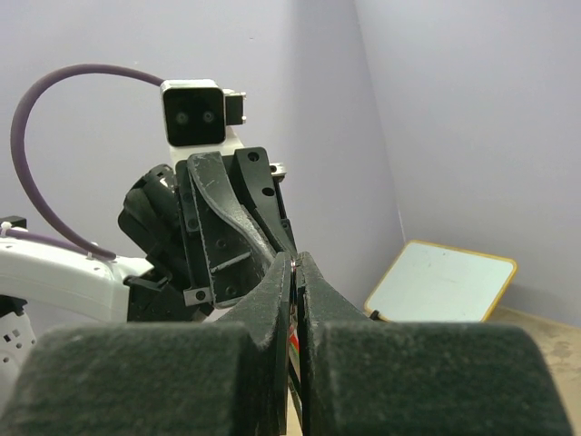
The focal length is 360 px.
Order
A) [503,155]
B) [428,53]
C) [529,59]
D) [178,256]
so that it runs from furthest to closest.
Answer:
[428,53]
[503,155]
[529,59]
[178,256]

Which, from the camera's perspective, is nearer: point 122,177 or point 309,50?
point 122,177

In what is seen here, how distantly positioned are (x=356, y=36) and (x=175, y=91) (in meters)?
0.783

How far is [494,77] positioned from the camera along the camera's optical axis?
0.635 meters

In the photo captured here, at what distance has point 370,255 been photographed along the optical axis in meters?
0.946

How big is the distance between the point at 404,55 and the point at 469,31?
0.549 feet

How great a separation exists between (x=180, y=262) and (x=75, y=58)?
20.76 inches

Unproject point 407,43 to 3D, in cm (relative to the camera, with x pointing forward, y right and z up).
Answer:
(77.5, 24.3, 39.4)

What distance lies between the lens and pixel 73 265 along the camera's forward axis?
328 millimetres

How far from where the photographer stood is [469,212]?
2.532ft

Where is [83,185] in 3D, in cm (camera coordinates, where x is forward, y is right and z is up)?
(64.2, -38.8, 6.7)

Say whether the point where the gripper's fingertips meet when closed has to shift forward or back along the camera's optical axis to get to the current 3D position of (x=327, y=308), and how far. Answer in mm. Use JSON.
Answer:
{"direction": "back", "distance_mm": 62}

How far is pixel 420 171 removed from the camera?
0.859 meters

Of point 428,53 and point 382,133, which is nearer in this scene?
point 428,53

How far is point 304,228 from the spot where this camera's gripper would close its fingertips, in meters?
0.704

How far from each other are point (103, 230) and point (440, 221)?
733 mm

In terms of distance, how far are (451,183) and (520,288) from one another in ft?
0.847

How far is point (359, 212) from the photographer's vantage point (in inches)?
36.28

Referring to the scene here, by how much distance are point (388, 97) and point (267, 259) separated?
819mm

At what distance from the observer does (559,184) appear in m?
0.593

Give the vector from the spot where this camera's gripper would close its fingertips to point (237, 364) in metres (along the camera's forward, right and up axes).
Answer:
(-0.116, -0.004, 0.002)

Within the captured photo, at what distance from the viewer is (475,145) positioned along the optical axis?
0.709m

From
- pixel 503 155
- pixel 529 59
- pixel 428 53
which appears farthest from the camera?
pixel 428 53

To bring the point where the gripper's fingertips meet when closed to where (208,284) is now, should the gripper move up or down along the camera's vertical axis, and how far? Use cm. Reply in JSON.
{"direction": "down", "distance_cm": 2.4}

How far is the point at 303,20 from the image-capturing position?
81.5 centimetres

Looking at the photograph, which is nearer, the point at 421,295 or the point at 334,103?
the point at 421,295

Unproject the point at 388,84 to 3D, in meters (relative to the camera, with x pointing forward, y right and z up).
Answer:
(0.862, 0.225, 0.337)
